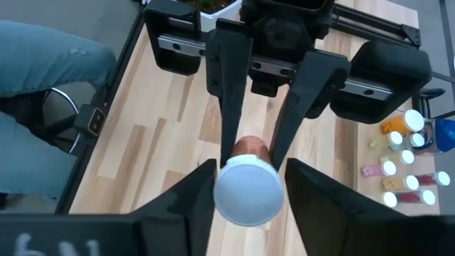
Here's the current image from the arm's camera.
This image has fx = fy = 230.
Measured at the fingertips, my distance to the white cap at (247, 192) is 21 millimetres.
